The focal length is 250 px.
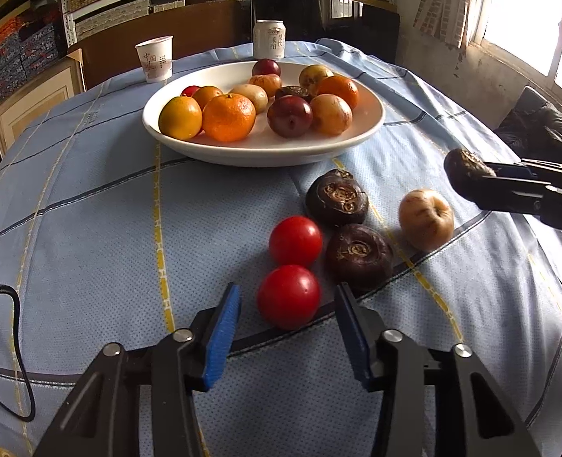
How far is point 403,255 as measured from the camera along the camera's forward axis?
0.506ft

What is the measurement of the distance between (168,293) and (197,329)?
60mm

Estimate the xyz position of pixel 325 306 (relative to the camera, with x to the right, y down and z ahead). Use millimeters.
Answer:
(25, 44, 131)

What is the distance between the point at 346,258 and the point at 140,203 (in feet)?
0.517

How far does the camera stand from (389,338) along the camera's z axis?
71 mm

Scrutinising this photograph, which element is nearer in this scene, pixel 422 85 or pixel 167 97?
pixel 167 97

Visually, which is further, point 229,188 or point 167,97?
point 167,97

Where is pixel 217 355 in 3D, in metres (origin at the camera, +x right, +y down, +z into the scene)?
(-0.023, 0.045, 0.078)

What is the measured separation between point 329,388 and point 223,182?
0.159 meters

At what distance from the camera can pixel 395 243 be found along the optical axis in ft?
0.528

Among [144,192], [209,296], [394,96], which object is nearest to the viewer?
[209,296]

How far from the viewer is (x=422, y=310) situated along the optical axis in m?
0.128

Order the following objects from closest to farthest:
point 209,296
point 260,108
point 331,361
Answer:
1. point 331,361
2. point 209,296
3. point 260,108

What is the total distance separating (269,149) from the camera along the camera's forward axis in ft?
0.508

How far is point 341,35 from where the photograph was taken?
1117 millimetres

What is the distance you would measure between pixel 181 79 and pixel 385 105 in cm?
29.1

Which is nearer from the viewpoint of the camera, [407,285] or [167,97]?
[407,285]

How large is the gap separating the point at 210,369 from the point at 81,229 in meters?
0.172

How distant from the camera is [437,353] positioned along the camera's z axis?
6.7cm

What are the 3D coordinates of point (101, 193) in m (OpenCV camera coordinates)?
(-0.164, -0.031, 0.178)

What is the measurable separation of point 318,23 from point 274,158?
270.4cm

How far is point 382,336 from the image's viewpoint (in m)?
0.073

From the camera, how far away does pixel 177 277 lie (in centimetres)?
13.8
